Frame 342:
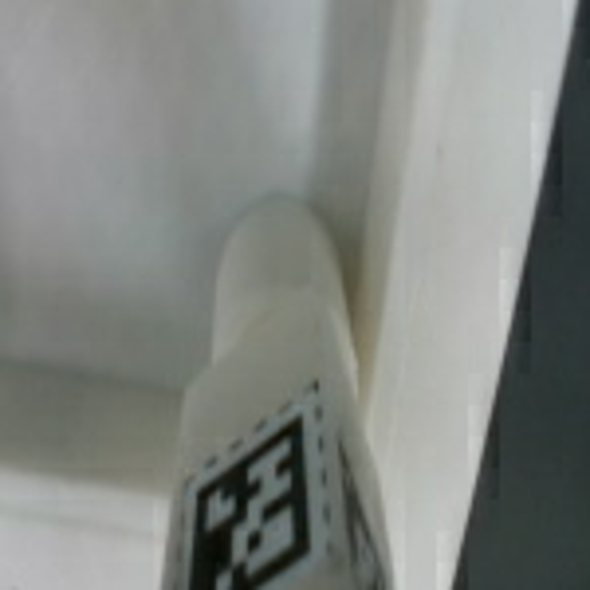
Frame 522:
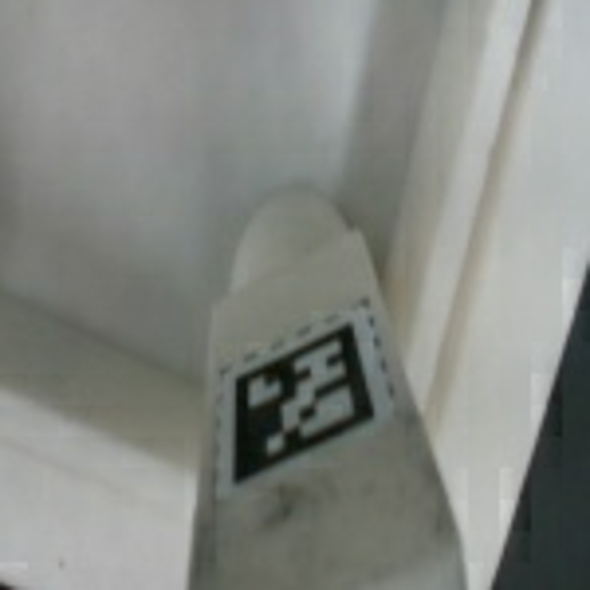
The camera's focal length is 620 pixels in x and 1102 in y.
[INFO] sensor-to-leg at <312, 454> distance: 3.2 in.
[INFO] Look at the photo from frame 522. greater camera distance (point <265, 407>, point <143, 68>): Point <143, 68>.
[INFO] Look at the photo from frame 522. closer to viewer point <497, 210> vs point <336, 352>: Point <336, 352>.
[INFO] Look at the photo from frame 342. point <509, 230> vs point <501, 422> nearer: Point <509, 230>.
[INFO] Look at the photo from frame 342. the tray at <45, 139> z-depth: 5.6 in.
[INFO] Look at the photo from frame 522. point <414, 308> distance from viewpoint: 5.0 in.
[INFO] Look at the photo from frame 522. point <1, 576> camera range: 5.1 in.
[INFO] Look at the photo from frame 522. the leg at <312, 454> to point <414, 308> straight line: 2.1 in.
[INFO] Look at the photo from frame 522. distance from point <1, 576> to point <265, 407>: 2.9 in.
